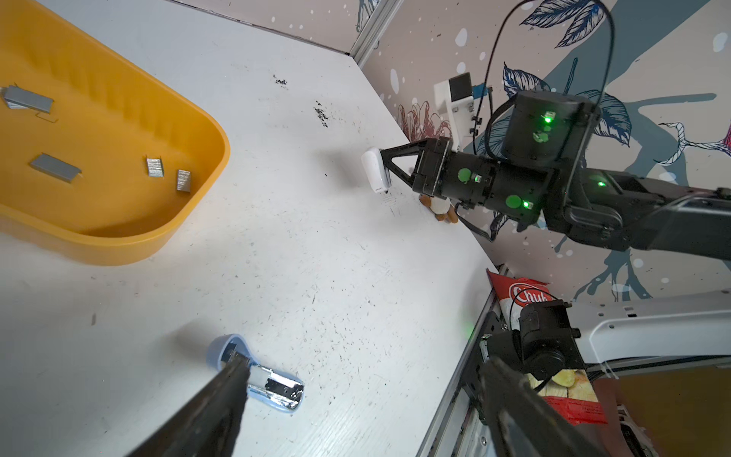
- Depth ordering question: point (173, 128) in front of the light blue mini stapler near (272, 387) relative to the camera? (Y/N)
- N
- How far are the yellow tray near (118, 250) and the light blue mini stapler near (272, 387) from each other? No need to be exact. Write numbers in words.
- six inches
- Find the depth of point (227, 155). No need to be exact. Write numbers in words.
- ten inches
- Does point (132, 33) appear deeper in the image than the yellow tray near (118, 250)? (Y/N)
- Y
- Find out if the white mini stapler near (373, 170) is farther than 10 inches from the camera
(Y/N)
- Y
